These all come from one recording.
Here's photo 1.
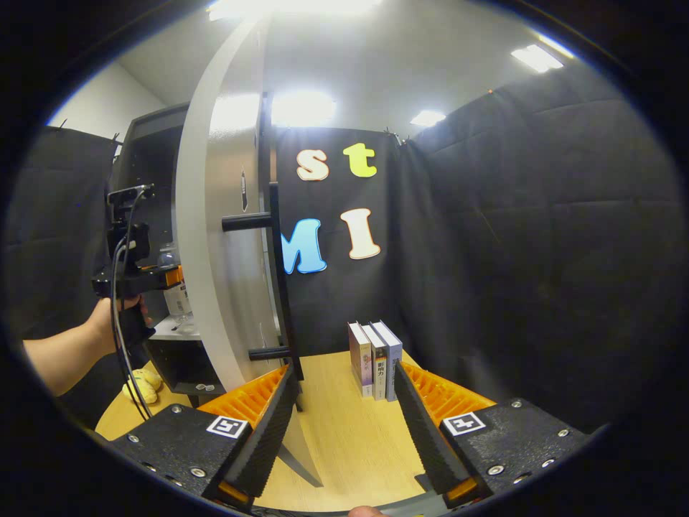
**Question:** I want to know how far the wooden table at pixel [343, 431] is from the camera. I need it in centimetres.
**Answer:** 41.3 centimeters

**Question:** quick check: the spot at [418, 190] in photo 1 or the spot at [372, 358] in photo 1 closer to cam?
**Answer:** The spot at [372, 358] in photo 1

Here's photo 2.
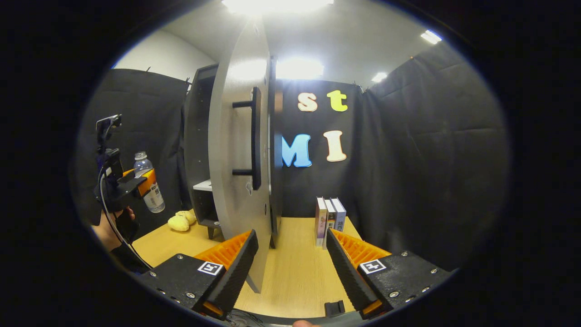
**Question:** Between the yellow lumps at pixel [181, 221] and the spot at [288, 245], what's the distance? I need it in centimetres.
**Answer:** 52.9 centimeters

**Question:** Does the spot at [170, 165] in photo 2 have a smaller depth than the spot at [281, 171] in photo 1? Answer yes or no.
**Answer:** Yes

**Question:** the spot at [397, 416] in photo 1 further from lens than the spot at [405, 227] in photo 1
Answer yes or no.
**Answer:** No

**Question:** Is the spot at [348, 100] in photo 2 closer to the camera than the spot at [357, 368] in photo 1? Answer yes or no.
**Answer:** No

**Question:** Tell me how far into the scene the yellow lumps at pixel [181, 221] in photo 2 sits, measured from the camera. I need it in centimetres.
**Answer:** 50.2 centimeters

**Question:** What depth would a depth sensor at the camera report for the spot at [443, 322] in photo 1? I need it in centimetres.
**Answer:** 92.4 centimeters

